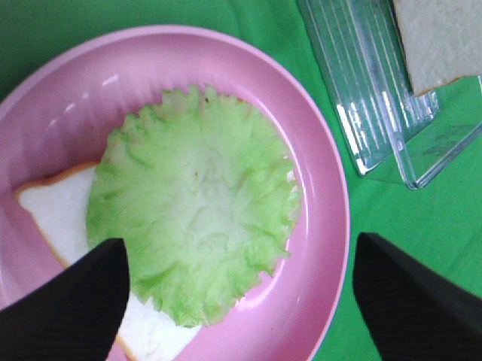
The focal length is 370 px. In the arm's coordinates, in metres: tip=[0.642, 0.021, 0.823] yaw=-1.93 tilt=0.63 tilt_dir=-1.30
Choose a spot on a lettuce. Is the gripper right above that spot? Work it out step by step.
Lettuce: at (191, 233)
Spot straight below the gripper: (166, 228)
Gap right in the image ≈ 0.013 m
Gap up in the image ≈ -0.004 m
Image right, in the arm's axes = (cos(yaw), sin(yaw)) = (cos(-1.93), sin(-1.93)) = (-0.352, -0.936)
Image up, in the arm's axes = (-sin(yaw), cos(yaw)) = (0.936, -0.352)
Move = gap right × image right + gap up × image up = 0.013 × (-0.352, -0.936) + (-0.004) × (0.936, -0.352) = (-0.008, -0.011) m
New position = tip + move = (0.642, 0.021) + (-0.008, -0.011) = (0.634, 0.010) m
Length of the move = √((-0.008)² + (-0.011)²) = 0.014 m
Lined up (within 0.02 m)? 0.014 < 0.02, so yes
